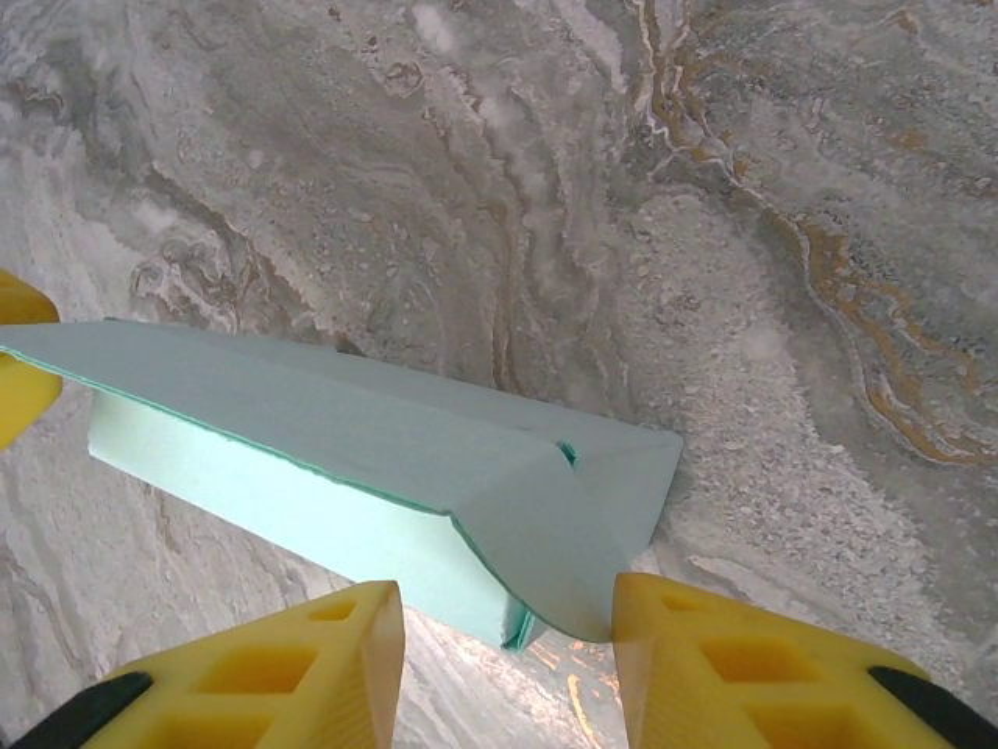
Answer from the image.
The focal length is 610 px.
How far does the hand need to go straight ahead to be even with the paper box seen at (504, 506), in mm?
7 mm.
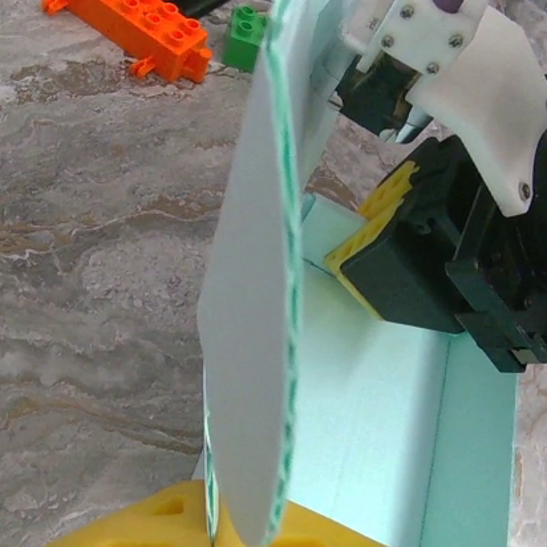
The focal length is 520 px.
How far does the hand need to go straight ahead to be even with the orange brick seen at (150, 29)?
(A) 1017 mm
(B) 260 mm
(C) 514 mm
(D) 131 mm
B
